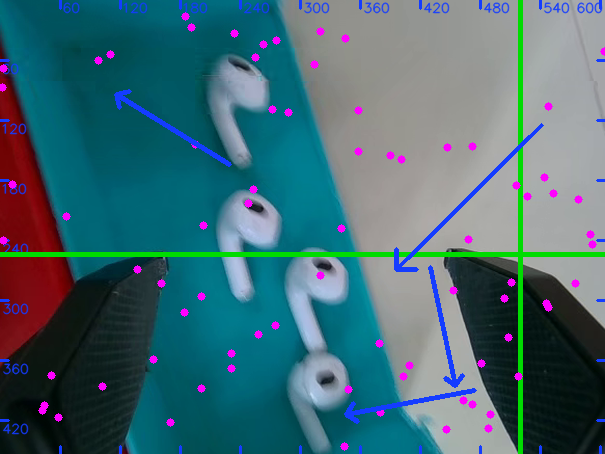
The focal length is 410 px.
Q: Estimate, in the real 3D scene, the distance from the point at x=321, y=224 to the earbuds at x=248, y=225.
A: roughly 3.6 centimeters
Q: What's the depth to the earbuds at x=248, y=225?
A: Approximately 13.8 centimeters.
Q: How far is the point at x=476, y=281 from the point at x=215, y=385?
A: It comes to 10.1 centimeters.
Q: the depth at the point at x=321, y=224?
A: Maybe 16.3 centimeters.
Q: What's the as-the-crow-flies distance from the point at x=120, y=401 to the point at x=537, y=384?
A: About 7.2 centimeters apart.
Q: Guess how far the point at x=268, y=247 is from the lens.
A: 15.8 centimeters.
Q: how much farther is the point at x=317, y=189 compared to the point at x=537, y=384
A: The point at x=317, y=189 is farther by 9.4 centimeters.
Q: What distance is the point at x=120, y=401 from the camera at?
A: Roughly 7.1 centimeters.
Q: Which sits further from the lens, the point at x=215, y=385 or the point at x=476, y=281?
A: The point at x=215, y=385 sits farther back.
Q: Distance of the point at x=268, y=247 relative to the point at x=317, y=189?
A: I'd say 3.0 centimeters.
